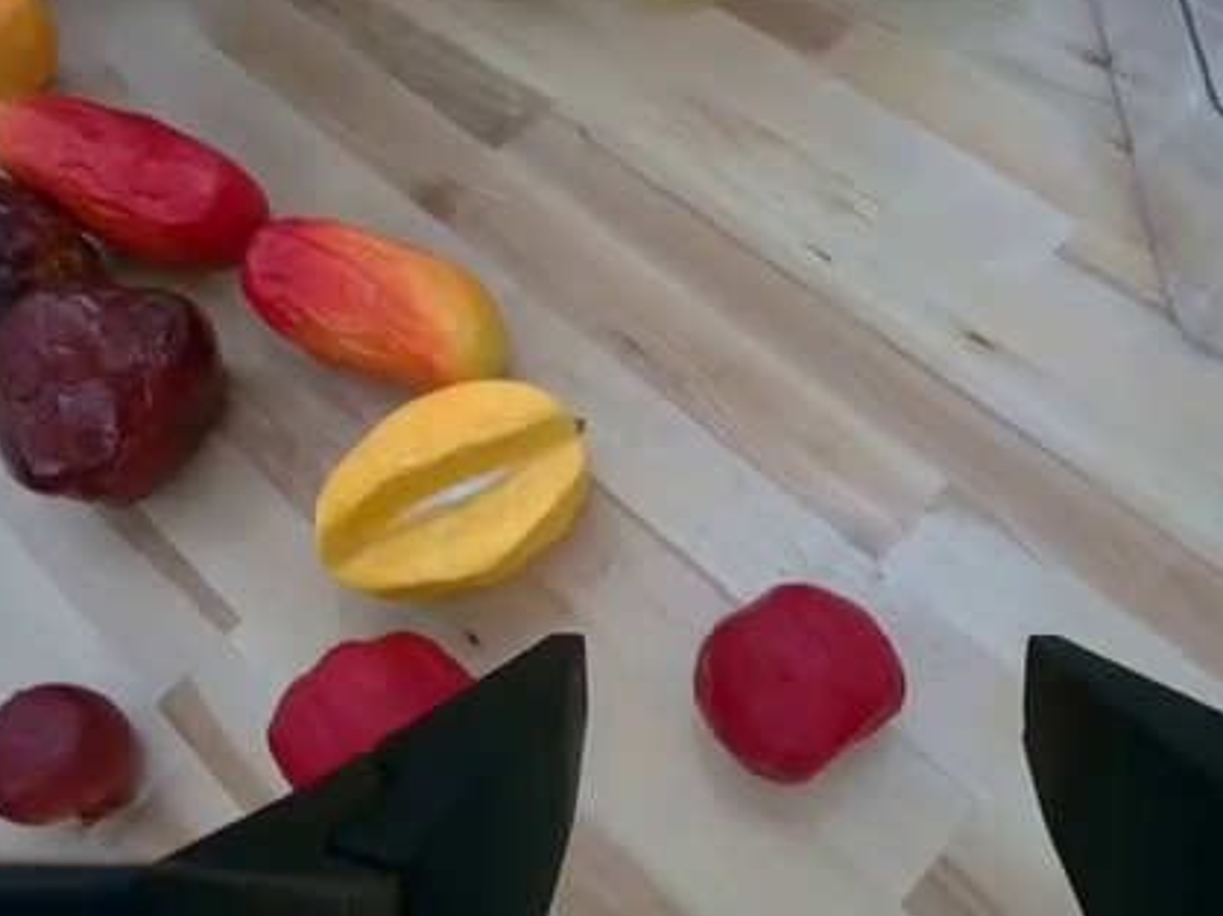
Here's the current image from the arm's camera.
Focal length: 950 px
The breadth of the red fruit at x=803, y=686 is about 60 mm.
